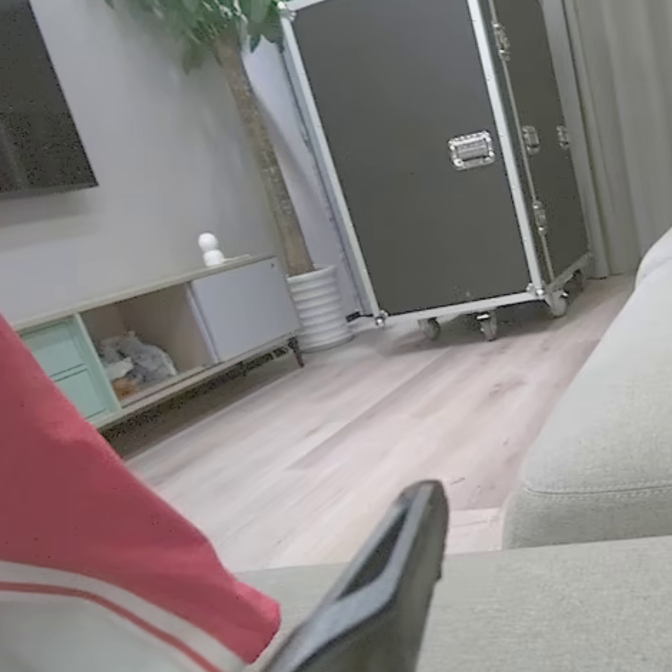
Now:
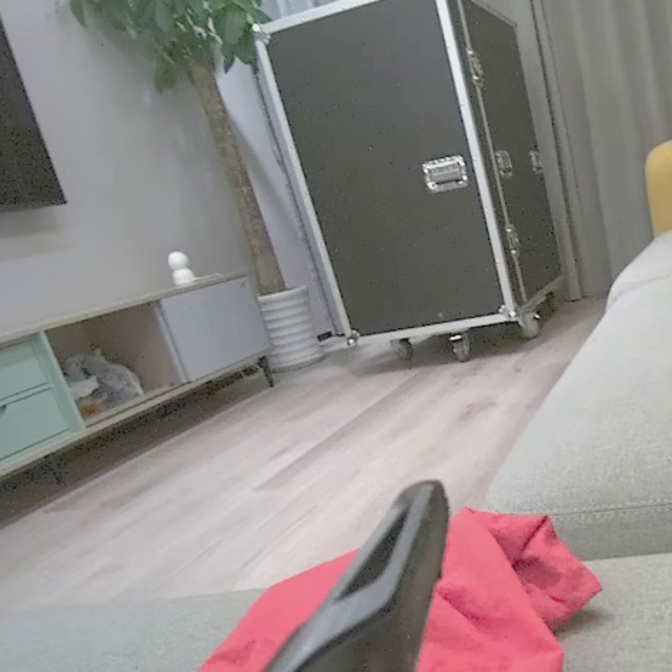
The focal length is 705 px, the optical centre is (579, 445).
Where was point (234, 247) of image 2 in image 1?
[263, 228]
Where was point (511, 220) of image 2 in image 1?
[538, 196]
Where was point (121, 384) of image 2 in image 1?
[155, 365]
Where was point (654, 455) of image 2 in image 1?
out of view
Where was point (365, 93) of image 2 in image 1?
[391, 69]
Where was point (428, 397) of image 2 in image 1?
[457, 376]
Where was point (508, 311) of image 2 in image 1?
[536, 290]
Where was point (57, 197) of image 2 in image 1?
[89, 180]
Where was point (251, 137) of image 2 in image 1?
[278, 117]
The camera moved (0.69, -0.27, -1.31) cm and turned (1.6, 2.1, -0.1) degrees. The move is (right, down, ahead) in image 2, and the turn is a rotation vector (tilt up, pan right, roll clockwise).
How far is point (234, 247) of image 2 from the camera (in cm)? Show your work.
Same point in image 1: (263, 228)
Lens distortion: small
Corrected for the turn = (263, 228) rotated by (-1.6, -2.1, 0.1) degrees = (235, 245)
Disparity in y = 245 − 247 = -2 px, too small to triangulate
Estimated depth ≈ 333.3 cm
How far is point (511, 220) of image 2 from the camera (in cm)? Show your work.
Same point in image 1: (538, 196)
Lens distortion: small
Corrected for the turn = (538, 196) rotated by (-1.6, -2.1, 0.1) degrees = (513, 217)
Disparity in y = 217 − 220 = -3 px, too small to triangulate
Estimated depth ≈ 267.1 cm
